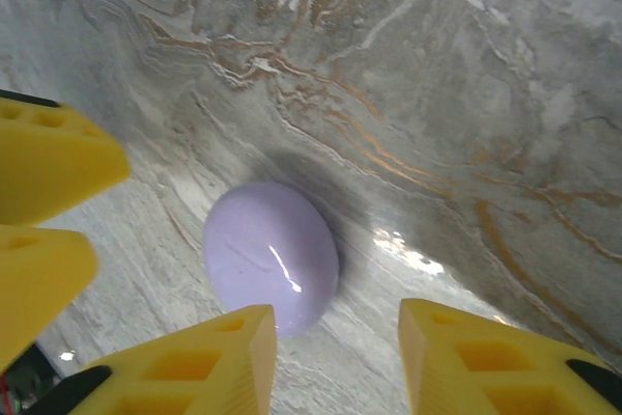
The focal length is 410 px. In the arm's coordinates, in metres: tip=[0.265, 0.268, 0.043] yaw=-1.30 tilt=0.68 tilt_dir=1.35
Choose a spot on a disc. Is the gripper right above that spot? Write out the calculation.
Disc: pixel (271, 253)
Where the gripper would land: (391, 278)
Offset right in the picture ≈ -0.027 m
Offset up in the picture ≈ 0.008 m
Picture right, in the arm's axes = (cos(yaw), sin(yaw)) = (cos(-1.30), sin(-1.30)) = (0.267, -0.964)
Picture up, in the arm's axes = (-sin(yaw), cos(yaw)) = (0.964, 0.267)
Move = offset right × picture right + offset up × picture up = -0.027 × (0.267, -0.964) + 0.008 × (0.964, 0.267) = (0.001, 0.028) m
Target = tip + move = (0.265, 0.268) + (0.001, 0.028) = (0.266, 0.296) m
Length of the move = √(0.001² + 0.028²) = 0.028 m
Lined up (within 0.02 m)? 0.028 ≥ 0.02, so no
